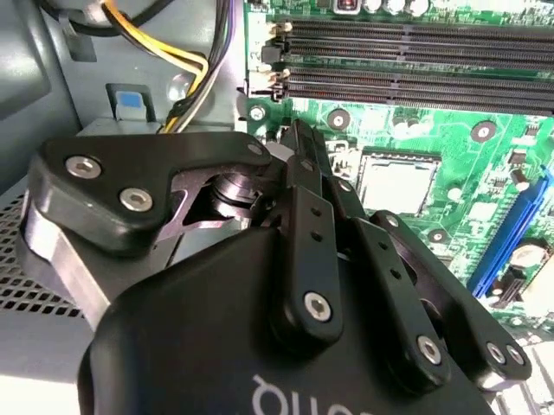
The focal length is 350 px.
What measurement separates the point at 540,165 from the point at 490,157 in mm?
25

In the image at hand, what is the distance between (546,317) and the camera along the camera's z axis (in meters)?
0.262

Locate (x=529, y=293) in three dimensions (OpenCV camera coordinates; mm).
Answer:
(183, 63, 244)

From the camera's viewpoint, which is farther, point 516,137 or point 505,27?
point 516,137

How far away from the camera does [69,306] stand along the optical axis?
0.104 metres

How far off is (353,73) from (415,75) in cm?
2.9

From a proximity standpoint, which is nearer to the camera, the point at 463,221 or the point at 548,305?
the point at 463,221

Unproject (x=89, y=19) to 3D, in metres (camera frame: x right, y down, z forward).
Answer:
(-0.094, -0.095, 0.172)

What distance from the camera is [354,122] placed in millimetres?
181

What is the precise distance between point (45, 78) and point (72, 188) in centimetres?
15.6

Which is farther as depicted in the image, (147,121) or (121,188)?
(147,121)

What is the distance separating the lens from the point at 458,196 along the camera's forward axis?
198 millimetres

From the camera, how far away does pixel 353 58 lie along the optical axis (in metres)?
0.158

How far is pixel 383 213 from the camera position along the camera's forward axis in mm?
133

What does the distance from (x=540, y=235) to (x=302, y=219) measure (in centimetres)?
20.0

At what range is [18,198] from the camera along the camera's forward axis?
145mm

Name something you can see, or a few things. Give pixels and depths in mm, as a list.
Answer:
- cpu (396, 181): 194 mm

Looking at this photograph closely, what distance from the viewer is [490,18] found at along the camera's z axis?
143mm
